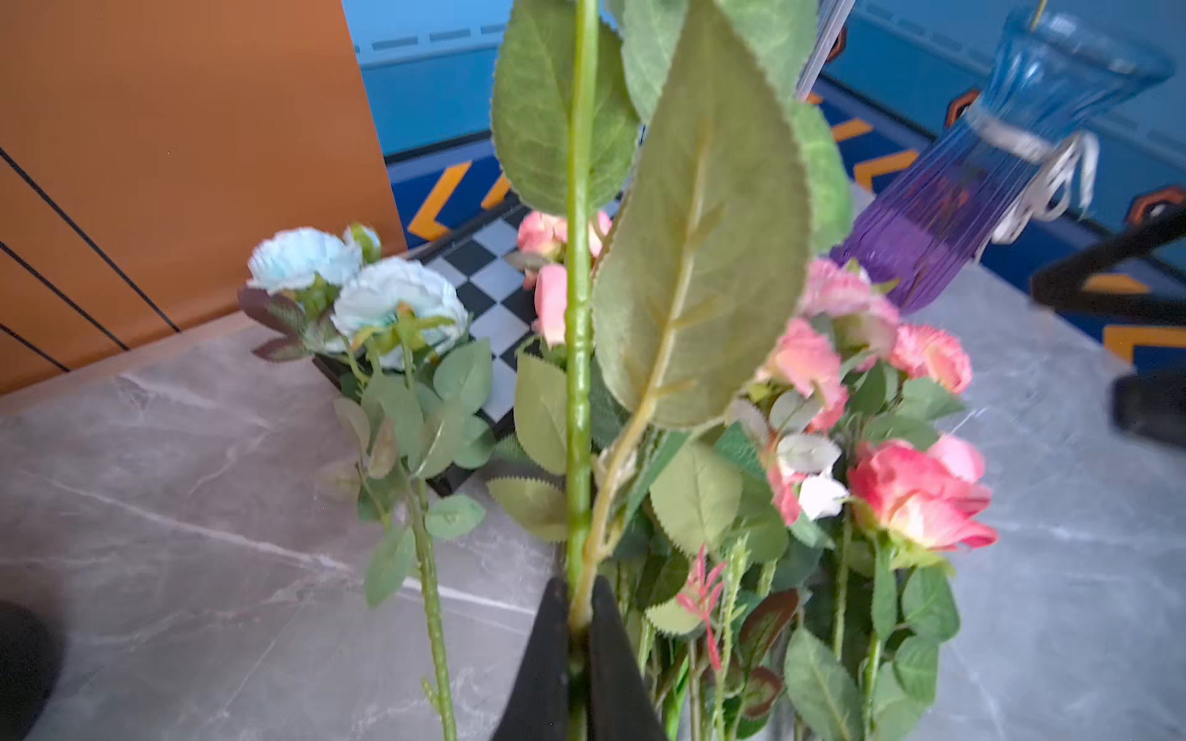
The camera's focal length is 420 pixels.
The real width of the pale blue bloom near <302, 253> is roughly 3.5 centimetres.
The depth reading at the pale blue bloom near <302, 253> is 24.8 centimetres.
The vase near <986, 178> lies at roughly 33.0 centimetres from the camera.
